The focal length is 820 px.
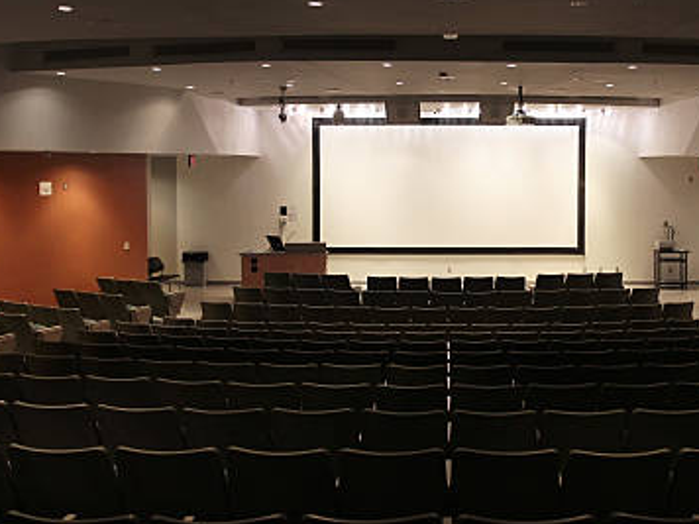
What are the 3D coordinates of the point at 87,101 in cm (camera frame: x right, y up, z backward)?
(-439, 273, -1434)

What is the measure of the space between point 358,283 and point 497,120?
489 centimetres

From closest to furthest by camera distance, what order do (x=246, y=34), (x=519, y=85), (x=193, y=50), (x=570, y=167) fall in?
1. (x=246, y=34)
2. (x=193, y=50)
3. (x=519, y=85)
4. (x=570, y=167)

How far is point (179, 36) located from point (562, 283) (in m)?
7.20

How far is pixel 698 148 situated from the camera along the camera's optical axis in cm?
1571

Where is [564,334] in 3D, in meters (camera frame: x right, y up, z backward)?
(2.43, -0.83, -9.12)

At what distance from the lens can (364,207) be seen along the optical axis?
68.0 feet

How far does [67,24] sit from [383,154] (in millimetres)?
12161

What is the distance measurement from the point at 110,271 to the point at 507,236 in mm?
9448

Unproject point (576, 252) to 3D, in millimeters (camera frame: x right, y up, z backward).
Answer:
(5691, 235, -20135)

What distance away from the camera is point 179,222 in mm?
20358

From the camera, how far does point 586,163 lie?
19.8 metres

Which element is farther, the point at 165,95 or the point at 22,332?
the point at 165,95

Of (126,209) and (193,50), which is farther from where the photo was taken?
(126,209)

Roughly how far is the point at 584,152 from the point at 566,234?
2117 mm

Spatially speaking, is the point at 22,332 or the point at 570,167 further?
the point at 570,167

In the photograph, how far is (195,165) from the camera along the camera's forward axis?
20274mm

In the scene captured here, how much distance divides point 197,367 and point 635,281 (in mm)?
15095

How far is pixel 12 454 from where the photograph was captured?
4.35 meters

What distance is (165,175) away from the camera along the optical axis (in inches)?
792

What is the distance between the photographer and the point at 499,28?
8823mm

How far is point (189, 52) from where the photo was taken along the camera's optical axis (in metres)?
11.7

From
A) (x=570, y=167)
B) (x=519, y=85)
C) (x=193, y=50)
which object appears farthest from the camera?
(x=570, y=167)
